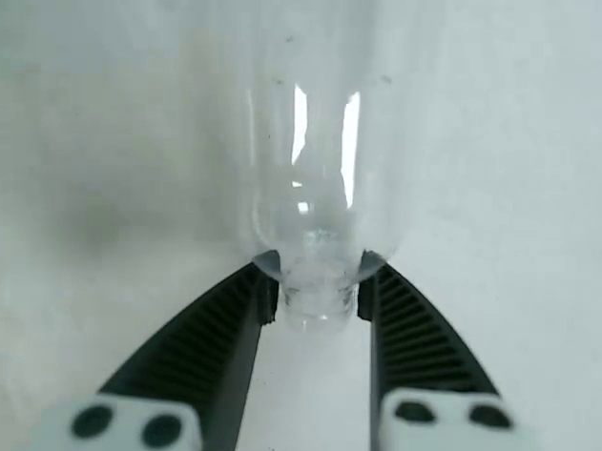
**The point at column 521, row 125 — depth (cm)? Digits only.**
12.6

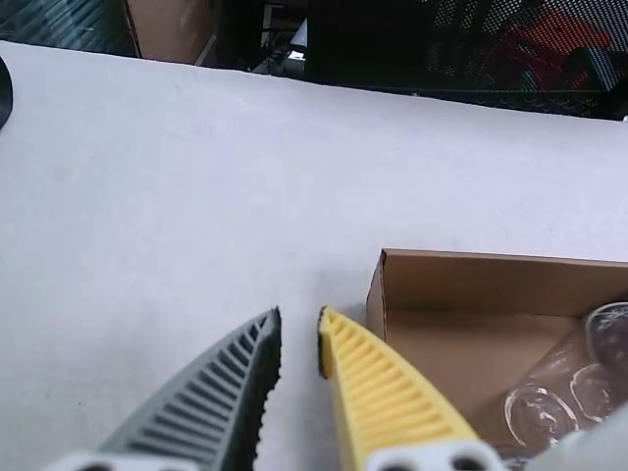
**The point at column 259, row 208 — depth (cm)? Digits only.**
27.2

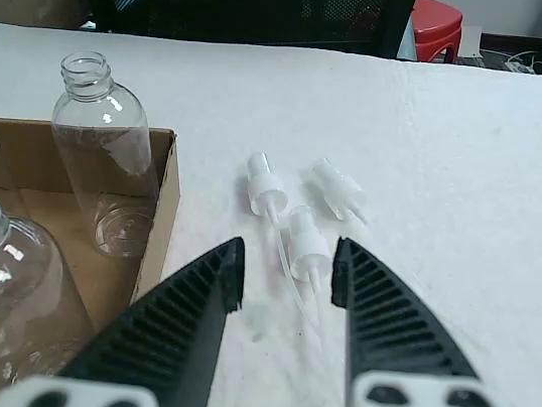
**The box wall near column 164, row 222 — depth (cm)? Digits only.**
24.8

